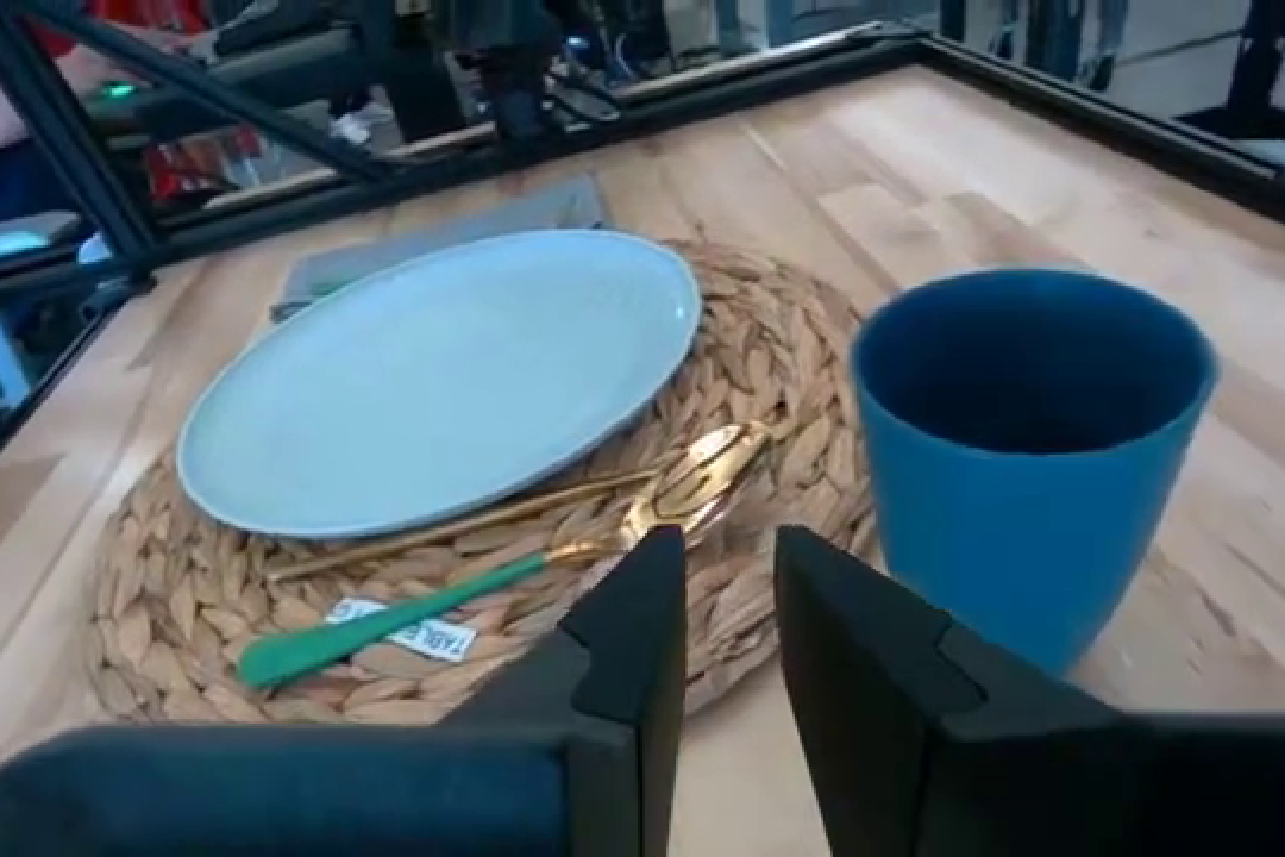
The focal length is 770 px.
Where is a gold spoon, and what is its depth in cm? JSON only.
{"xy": [684, 501], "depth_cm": 28.5}
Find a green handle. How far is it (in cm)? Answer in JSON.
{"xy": [281, 655], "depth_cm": 25.7}
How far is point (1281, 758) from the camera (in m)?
0.04
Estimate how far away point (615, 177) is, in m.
0.61
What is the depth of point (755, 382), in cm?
35.0
